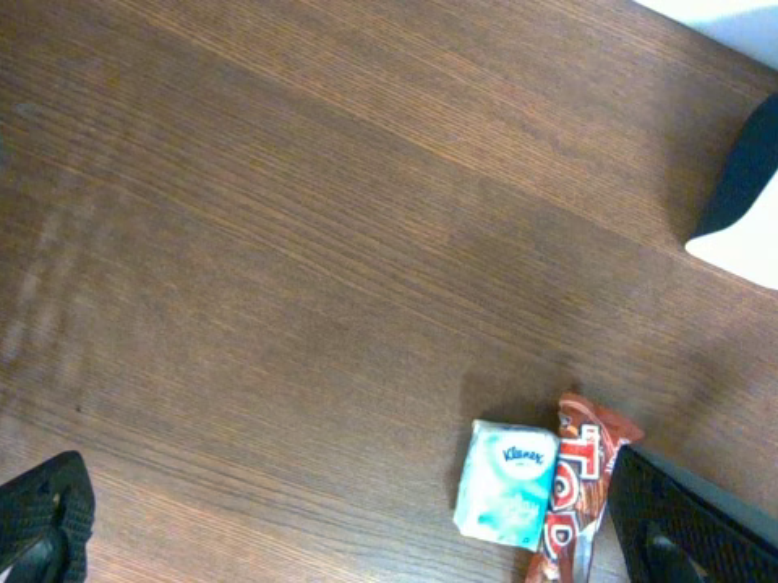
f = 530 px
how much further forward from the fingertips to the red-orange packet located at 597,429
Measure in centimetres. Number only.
19.2
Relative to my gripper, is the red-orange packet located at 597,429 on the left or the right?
right
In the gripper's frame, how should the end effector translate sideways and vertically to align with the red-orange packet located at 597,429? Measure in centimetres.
15.5 to the right, 15.4 down
